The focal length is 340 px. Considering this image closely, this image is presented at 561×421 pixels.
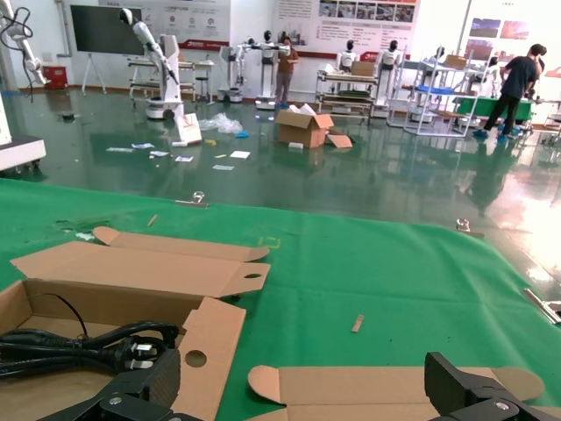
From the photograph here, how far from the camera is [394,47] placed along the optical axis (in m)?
5.152

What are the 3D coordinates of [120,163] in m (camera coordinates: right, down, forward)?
(-1.502, -0.456, 3.173)

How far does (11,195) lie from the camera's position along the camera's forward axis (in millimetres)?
718

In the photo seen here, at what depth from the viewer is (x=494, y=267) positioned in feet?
1.919

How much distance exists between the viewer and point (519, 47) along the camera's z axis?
4783 millimetres

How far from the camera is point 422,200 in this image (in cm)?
292.6

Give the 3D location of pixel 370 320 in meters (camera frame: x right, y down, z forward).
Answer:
(0.116, 0.142, 0.453)

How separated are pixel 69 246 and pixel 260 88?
5538 millimetres

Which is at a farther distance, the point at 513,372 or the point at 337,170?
the point at 337,170

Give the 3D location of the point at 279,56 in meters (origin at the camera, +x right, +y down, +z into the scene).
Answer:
(-0.049, -2.388, 5.234)

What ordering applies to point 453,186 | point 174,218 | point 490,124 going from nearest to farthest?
point 174,218 → point 453,186 → point 490,124

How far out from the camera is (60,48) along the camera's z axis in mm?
5413

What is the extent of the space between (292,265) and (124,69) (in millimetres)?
6122

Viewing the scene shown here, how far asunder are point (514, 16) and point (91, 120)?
5886 millimetres

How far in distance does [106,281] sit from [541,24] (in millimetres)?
6312

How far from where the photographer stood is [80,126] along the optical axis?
4112 mm

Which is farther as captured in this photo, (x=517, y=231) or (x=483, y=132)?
(x=483, y=132)

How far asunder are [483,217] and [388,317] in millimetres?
2618

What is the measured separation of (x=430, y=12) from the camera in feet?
16.334

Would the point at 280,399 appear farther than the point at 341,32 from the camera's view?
No

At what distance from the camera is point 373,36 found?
207.63 inches

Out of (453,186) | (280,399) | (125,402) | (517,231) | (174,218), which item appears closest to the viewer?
(125,402)

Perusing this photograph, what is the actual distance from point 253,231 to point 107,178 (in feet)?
8.609
